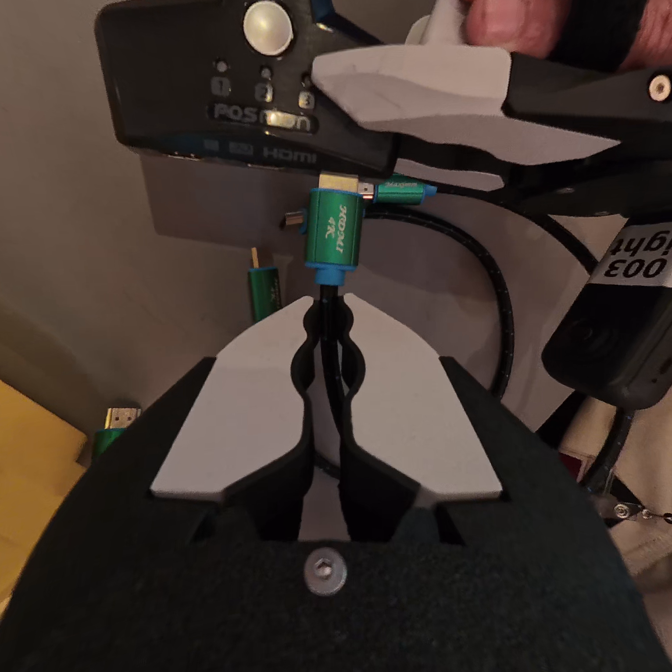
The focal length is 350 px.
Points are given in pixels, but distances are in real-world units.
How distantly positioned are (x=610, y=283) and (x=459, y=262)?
0.077 meters

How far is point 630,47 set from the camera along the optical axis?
0.299 ft

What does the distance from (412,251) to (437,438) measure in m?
0.148

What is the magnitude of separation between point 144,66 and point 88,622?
13.1 centimetres

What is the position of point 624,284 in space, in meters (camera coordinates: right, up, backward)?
(0.120, 0.022, -0.148)

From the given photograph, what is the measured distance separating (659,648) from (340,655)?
0.041 meters

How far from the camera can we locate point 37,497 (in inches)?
4.61

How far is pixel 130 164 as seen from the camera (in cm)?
15.3

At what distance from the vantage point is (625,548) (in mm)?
278

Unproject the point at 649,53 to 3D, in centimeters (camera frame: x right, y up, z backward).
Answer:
(8.7, 7.9, -9.7)

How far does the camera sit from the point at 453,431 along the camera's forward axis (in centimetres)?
7.5

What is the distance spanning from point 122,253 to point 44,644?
0.499 feet

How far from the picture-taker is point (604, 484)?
0.868 feet

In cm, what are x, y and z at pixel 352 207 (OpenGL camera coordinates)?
(0.6, 4.6, -12.3)

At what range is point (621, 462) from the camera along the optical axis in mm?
301

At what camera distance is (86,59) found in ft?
0.463

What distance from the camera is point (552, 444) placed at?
0.987 ft
